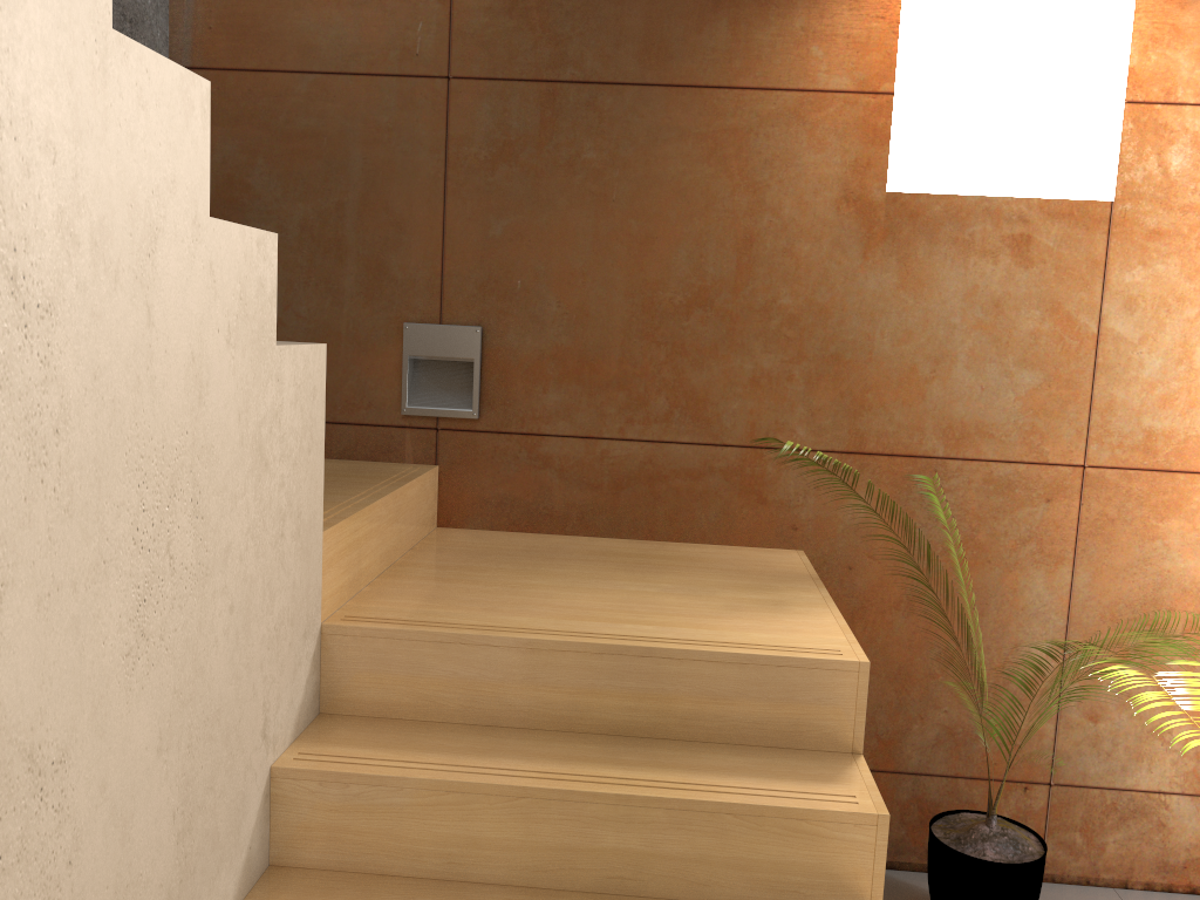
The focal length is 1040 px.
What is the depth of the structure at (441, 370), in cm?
297.8
